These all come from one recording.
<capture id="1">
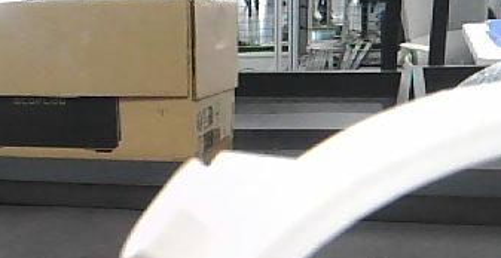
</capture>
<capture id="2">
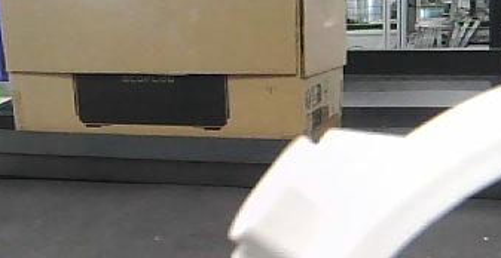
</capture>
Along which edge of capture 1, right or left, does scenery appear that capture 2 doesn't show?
right
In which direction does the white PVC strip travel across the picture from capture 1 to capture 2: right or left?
right
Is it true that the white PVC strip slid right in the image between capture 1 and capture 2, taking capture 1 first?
yes
